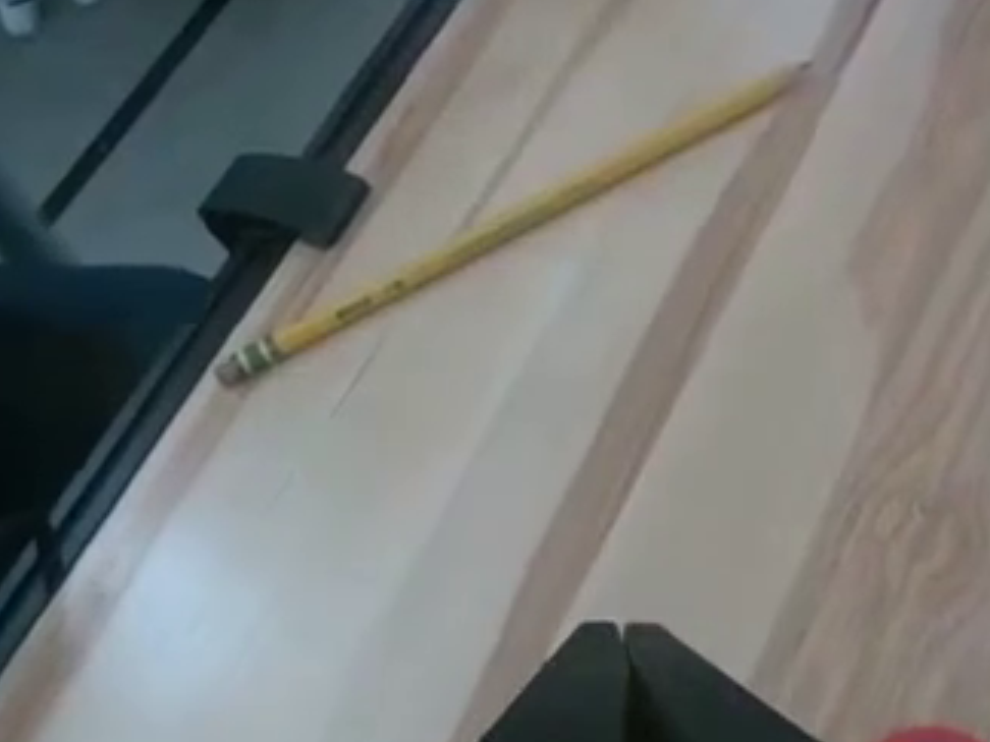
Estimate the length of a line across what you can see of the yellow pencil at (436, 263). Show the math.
Real size: about 18.8 cm
Opposite edges: (218, 377), (795, 76)
Size in pixels = sqrt((795 - 218)^2 + (377 - 76)^2) = 651 px
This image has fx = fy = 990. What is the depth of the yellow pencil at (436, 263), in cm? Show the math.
Distance = focal length * real size / size in pixels = 990 * 18.8 / 651 = 28.6 cm
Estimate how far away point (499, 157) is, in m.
0.304
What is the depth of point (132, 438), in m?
0.299
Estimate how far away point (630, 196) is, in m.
0.280
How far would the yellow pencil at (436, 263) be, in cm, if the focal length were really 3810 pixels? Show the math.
Distance = focal length * real size / size in pixels = 3810 * 18.8 / 651 = 110.0 cm
